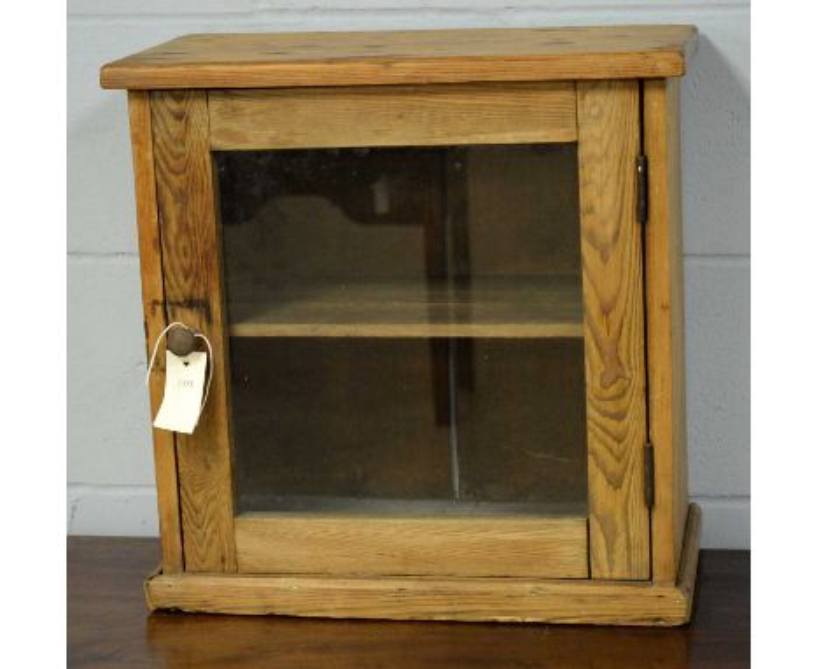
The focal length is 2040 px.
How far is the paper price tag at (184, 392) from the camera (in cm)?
168.2
